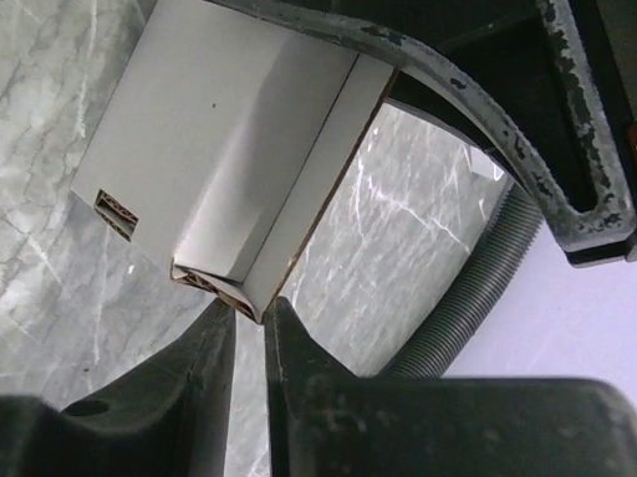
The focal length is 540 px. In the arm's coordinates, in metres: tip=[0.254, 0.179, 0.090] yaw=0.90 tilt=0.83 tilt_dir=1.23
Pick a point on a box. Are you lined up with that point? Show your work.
Box: pixel (246, 101)
Going straight down, the gripper lands at: (84, 193)
Error right in the image ≈ 0.016 m
Error up in the image ≈ 0.050 m
Image right, in the arm's axes = (cos(yaw), sin(yaw)) = (cos(0.90), sin(0.90)) = (0.622, 0.783)
Image up, in the arm's axes = (-sin(yaw), cos(yaw)) = (-0.783, 0.622)
Move = error right · image right + error up · image up = 0.016 · (0.622, 0.783) + 0.050 · (-0.783, 0.622) = (-0.029, 0.044) m
Goal = tip + move = (0.254, 0.179) + (-0.029, 0.044) = (0.225, 0.223) m
Length of the move = √((-0.029)² + 0.044²) = 0.053 m
Lined up (within 0.02 m)? 0.053 ≥ 0.02, so no
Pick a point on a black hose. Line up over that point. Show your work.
Black hose: pixel (437, 342)
Going straight down, the gripper lands at: (84, 193)
Error right in the image ≈ 0.317 m
Error up in the image ≈ -0.304 m
Image right, in the arm's axes = (cos(yaw), sin(yaw)) = (cos(0.90), sin(0.90)) = (0.622, 0.783)
Image up, in the arm's axes = (-sin(yaw), cos(yaw)) = (-0.783, 0.622)
Move = error right · image right + error up · image up = 0.317 · (0.622, 0.783) + (-0.304) · (-0.783, 0.622) = (0.435, 0.059) m
Goal = tip + move = (0.254, 0.179) + (0.435, 0.059) = (0.689, 0.238) m
Length of the move = √(0.435² + 0.059²) = 0.439 m
Lined up before moving (within 0.02 m)? 0.439 ≥ 0.02, so no
